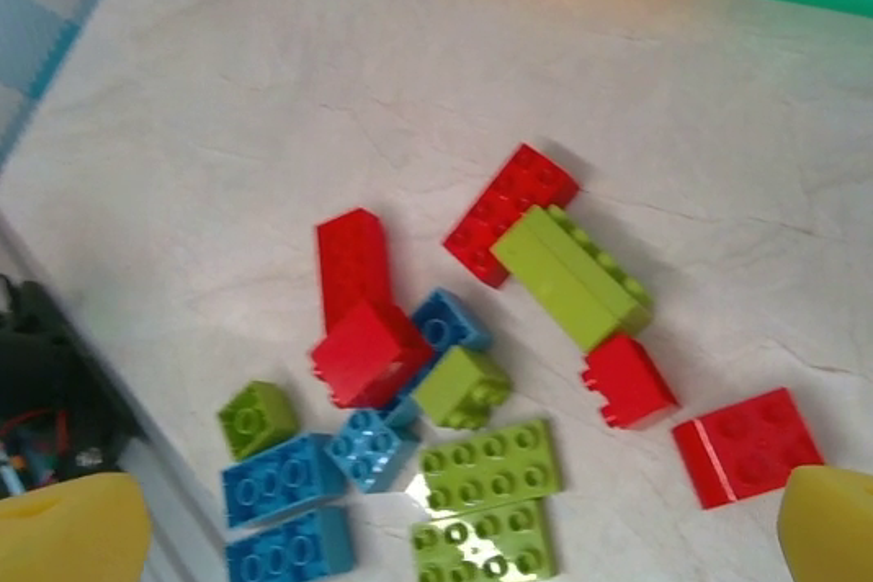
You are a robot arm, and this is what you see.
Query: Quick one: is the lime green lego at <259, 419> under 2 cm wide? Answer in JSON.
Result: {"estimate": false}
